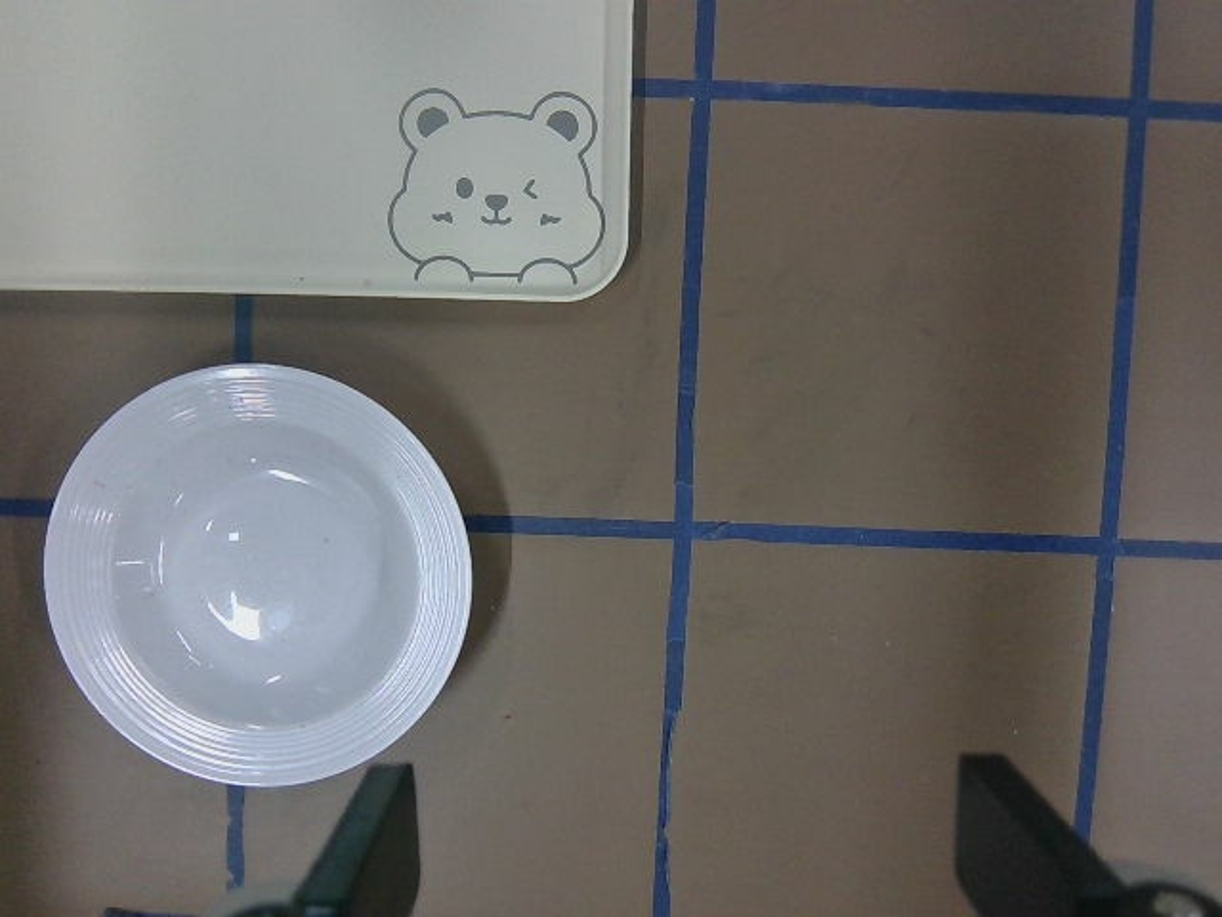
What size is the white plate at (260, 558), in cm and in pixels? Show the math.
True size ≈ 22.2 cm
Opposite edges: (44, 575), (470, 575)
Size in the image = 470 − 44 = 426 px
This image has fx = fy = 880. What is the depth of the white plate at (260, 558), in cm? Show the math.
Depth = focal length × true size ÷ size in the image = 880 × 22.2 ÷ 426 = 45.9 cm
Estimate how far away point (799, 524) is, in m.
0.495
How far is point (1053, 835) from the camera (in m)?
0.119
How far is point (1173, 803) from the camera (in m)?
0.508
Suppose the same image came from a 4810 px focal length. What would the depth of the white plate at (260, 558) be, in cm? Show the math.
Depth = focal length × true size ÷ size in the image = 4810 × 22.2 ÷ 426 = 250.7 cm
